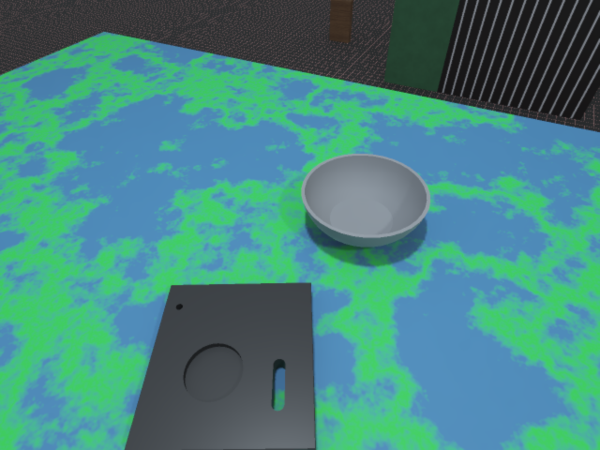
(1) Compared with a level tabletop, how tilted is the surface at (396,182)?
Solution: ~60 deg
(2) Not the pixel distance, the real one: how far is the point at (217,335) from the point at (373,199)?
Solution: ~19 cm
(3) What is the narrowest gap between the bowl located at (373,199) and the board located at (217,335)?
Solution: ~4 cm
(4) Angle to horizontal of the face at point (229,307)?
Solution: ~0 deg
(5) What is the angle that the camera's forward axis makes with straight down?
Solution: ~44 deg
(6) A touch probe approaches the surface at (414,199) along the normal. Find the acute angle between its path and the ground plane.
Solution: ~28 deg
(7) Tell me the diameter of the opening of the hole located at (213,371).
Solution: ~4 cm
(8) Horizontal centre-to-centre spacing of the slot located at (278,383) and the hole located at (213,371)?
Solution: ~4 cm
